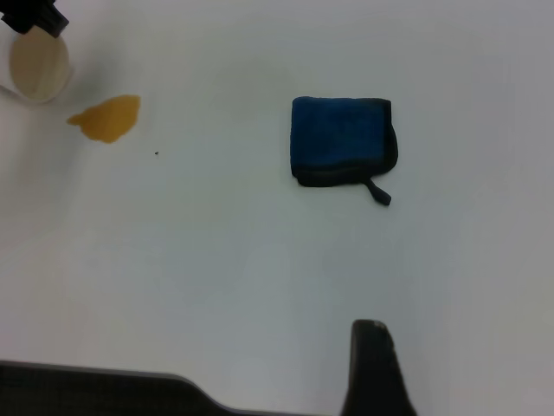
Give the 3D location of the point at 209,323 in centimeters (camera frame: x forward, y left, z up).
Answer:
(49.1, 5.9, -10.4)

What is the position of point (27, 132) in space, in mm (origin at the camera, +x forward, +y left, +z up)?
(614, 283, 93)

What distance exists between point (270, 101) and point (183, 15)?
19.4cm

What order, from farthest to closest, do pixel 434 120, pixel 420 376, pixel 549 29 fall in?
pixel 549 29 → pixel 434 120 → pixel 420 376

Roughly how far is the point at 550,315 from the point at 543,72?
31.6 centimetres

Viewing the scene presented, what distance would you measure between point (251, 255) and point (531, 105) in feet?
1.23

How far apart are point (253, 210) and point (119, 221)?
14.0 cm

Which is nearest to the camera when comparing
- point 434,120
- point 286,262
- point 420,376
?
point 420,376

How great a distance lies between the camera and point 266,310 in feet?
1.63

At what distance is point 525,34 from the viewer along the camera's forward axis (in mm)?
680

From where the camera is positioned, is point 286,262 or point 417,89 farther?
point 417,89

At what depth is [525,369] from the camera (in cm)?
46.4

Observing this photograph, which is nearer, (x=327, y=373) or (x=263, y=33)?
(x=327, y=373)

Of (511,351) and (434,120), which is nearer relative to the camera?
(511,351)

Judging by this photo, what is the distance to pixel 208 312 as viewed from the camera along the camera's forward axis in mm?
497

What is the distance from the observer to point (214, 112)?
0.62 metres

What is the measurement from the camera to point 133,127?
2.013 feet

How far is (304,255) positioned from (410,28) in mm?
359

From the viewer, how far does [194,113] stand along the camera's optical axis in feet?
2.04

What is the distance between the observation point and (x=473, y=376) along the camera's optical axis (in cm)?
46.2

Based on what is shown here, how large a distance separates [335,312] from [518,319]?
0.17m

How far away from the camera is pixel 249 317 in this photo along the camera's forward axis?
1.618ft

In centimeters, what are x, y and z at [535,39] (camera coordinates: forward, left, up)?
(67.5, -33.4, 22.0)
